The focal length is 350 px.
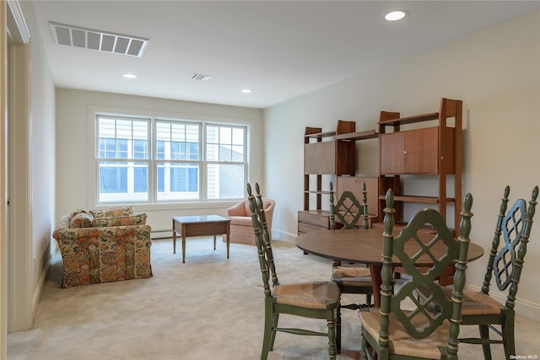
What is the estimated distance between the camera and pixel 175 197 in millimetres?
6531

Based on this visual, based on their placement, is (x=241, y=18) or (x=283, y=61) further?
(x=283, y=61)

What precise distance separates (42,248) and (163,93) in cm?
318

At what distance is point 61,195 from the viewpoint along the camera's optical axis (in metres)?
5.57

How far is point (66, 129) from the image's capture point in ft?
18.3

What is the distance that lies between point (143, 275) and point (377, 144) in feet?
10.5

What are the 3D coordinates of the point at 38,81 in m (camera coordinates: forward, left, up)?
(3.32, 2.23, 0.95)

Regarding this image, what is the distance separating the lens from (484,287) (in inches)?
83.5

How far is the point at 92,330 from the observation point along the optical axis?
2.54 meters

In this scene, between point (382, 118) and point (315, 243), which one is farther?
point (382, 118)

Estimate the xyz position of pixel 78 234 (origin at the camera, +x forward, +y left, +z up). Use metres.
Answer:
(3.47, 1.93, -0.55)

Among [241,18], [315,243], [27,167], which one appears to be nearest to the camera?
[315,243]

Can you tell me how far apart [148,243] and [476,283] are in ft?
11.0

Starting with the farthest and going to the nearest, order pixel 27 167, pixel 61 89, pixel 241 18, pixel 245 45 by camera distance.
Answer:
1. pixel 61 89
2. pixel 245 45
3. pixel 241 18
4. pixel 27 167

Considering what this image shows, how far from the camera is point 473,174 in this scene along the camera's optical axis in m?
3.28

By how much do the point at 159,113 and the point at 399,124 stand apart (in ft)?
13.8

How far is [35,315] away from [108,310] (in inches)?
21.3

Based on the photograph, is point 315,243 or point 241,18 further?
point 241,18

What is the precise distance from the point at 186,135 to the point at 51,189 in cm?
256

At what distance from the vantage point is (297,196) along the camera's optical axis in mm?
5988

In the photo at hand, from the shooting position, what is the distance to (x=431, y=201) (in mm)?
3324

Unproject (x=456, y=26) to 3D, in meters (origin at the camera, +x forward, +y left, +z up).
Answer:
(3.13, -1.69, 1.39)

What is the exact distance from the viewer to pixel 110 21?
10.2 ft
